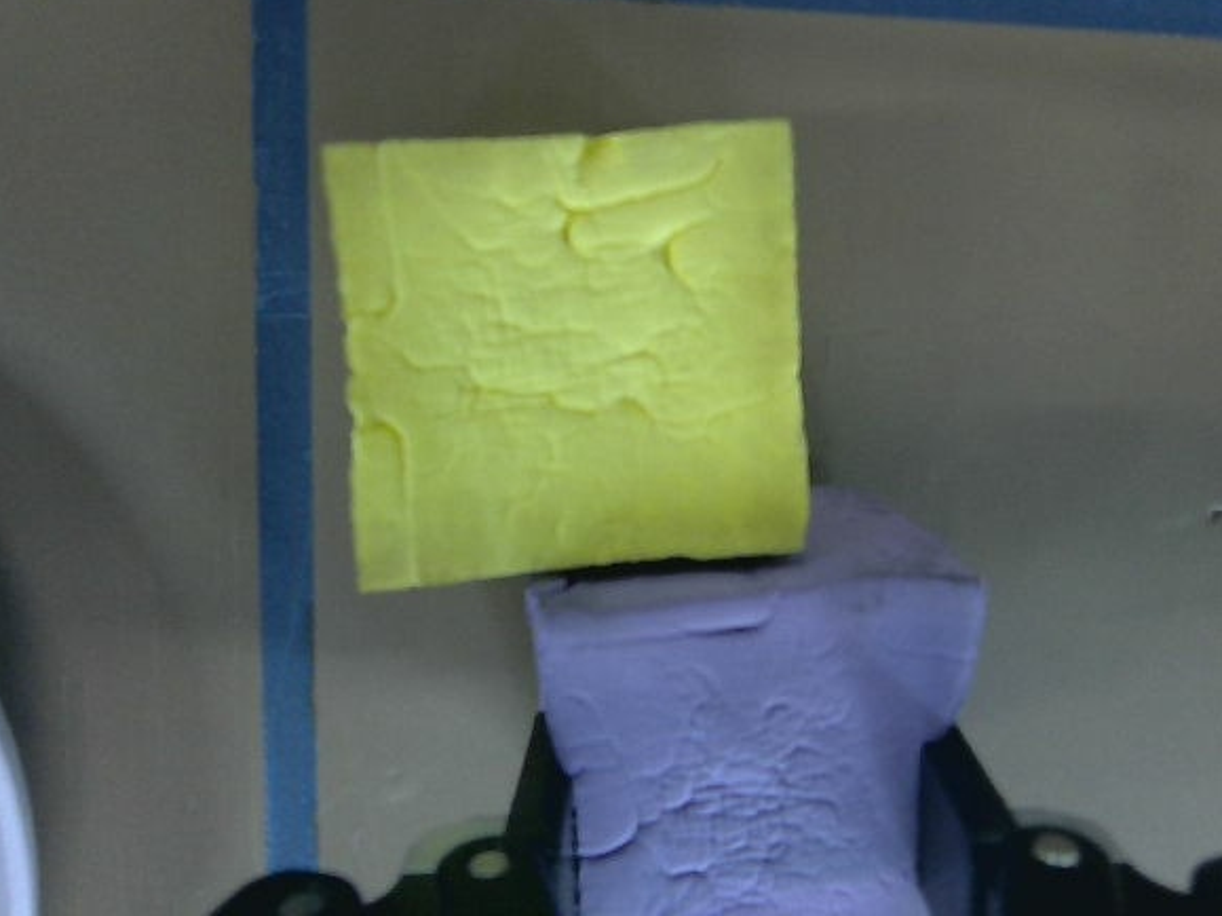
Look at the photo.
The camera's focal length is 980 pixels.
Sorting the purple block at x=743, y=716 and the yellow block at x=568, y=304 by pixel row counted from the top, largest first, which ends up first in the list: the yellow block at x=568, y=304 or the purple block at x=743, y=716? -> the purple block
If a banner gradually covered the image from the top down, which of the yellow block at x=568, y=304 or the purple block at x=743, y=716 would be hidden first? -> the yellow block
